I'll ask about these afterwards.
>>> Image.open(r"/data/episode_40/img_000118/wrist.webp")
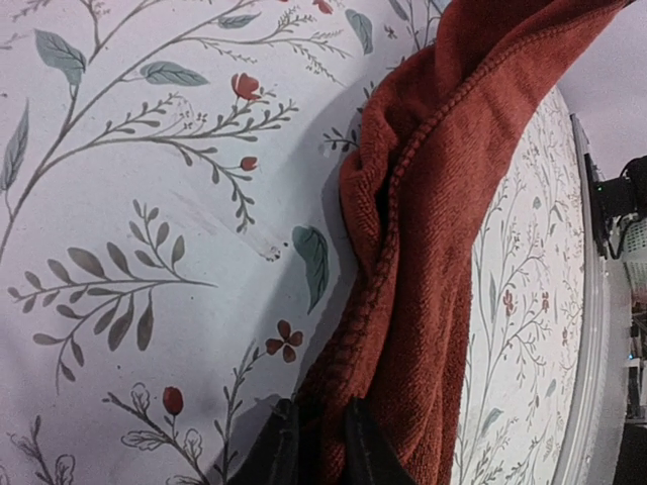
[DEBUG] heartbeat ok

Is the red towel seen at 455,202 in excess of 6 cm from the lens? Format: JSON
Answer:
{"answer": true}
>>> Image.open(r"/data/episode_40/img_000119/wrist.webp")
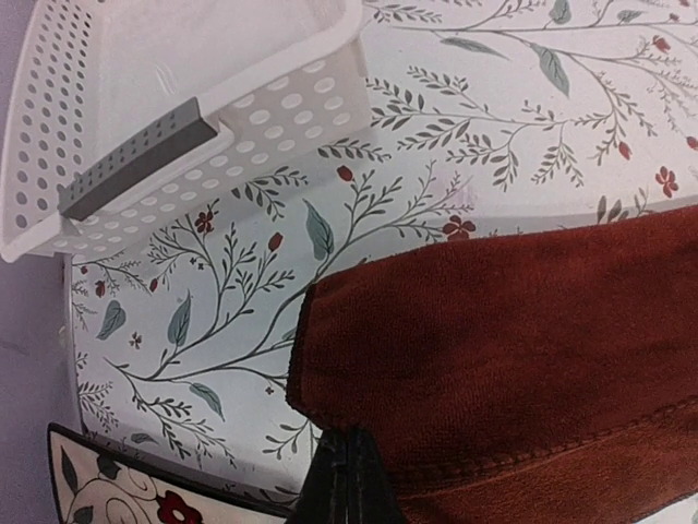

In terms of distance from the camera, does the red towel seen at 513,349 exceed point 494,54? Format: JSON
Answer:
{"answer": false}
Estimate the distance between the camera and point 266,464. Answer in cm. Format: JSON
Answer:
{"answer_cm": 17.4}
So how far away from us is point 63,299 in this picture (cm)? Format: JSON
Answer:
{"answer_cm": 22.6}
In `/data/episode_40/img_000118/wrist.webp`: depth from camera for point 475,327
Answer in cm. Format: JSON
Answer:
{"answer_cm": 16.2}
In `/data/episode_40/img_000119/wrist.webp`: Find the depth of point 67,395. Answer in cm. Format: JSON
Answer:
{"answer_cm": 25.8}
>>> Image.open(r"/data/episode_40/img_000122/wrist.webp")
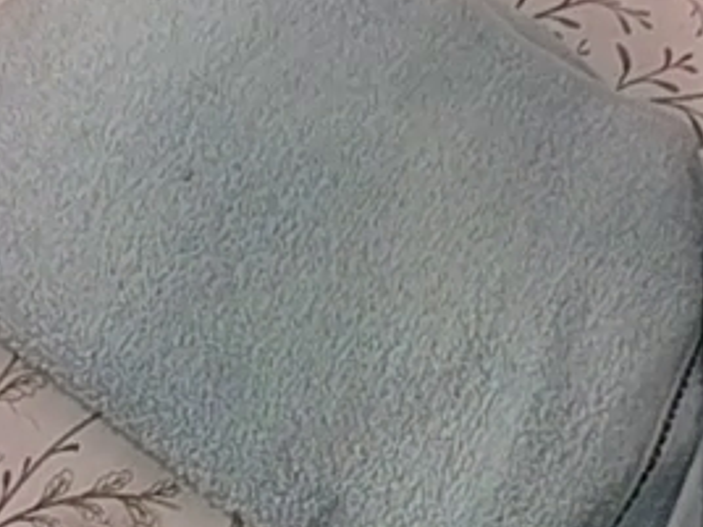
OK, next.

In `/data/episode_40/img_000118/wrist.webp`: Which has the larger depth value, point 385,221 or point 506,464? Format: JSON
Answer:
{"answer": "point 506,464"}
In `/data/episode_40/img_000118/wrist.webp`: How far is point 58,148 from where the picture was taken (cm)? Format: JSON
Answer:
{"answer_cm": 7.4}
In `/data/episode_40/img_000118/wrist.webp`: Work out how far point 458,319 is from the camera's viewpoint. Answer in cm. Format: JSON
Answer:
{"answer_cm": 13.9}
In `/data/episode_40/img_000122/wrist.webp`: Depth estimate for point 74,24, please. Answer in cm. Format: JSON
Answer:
{"answer_cm": 23.5}
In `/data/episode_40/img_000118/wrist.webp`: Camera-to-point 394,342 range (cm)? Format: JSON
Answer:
{"answer_cm": 11.2}
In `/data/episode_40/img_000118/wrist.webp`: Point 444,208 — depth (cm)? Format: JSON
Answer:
{"answer_cm": 12.3}
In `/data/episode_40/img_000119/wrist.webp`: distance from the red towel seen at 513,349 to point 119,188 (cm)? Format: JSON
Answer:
{"answer_cm": 17.9}
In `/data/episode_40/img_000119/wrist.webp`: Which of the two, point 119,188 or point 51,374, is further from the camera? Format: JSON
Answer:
{"answer": "point 51,374"}
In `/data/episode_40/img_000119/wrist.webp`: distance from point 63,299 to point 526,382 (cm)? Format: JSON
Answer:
{"answer_cm": 30.6}
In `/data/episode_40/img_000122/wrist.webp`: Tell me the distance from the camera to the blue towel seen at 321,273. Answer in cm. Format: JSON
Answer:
{"answer_cm": 21.8}
